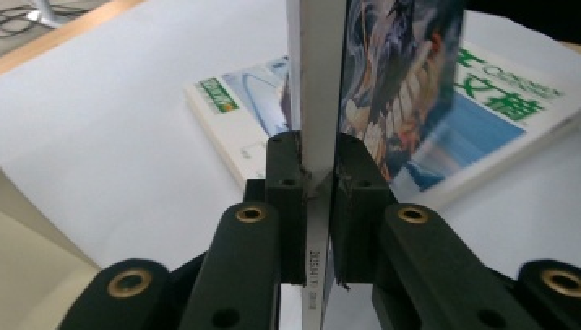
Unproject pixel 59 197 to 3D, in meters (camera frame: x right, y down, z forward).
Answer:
(-0.151, 0.021, 0.228)

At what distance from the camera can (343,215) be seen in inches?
3.42

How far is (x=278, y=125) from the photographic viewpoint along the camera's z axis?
24.9cm

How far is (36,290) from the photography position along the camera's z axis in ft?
0.606

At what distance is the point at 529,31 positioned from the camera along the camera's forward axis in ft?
1.253

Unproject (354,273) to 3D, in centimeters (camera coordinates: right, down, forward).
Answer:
(1.6, 2.8, 8.9)

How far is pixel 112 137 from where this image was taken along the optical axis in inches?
10.48

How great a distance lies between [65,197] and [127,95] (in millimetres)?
110

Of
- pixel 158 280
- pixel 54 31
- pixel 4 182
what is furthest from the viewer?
pixel 54 31

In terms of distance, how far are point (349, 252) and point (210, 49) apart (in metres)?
0.314

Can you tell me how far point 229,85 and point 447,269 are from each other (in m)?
0.248

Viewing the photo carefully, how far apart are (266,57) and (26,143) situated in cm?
21.3

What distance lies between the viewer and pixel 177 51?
0.351 metres

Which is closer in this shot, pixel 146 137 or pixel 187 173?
pixel 187 173

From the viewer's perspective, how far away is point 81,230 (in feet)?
0.692

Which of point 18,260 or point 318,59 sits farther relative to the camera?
point 18,260

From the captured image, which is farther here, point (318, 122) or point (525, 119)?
point (525, 119)

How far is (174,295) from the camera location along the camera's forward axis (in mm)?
64

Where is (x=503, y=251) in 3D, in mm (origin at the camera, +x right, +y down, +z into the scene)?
(124, 50, 203)

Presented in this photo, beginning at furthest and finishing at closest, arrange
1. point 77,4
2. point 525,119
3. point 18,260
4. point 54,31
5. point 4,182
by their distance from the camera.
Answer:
1. point 77,4
2. point 54,31
3. point 525,119
4. point 4,182
5. point 18,260

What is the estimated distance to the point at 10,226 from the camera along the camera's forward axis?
21.0 cm

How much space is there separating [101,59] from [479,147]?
13.41 inches

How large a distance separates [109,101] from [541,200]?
0.332 metres
